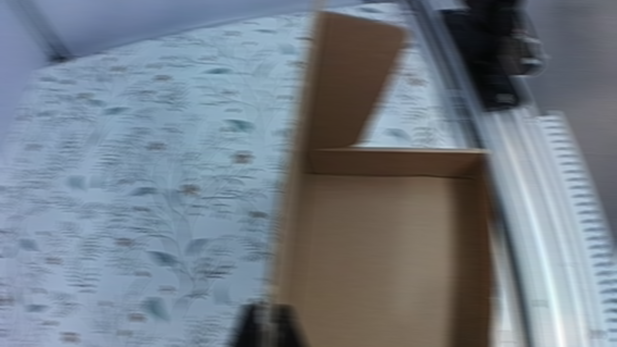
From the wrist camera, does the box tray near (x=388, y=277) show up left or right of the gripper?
right

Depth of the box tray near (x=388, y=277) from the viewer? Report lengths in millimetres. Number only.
327

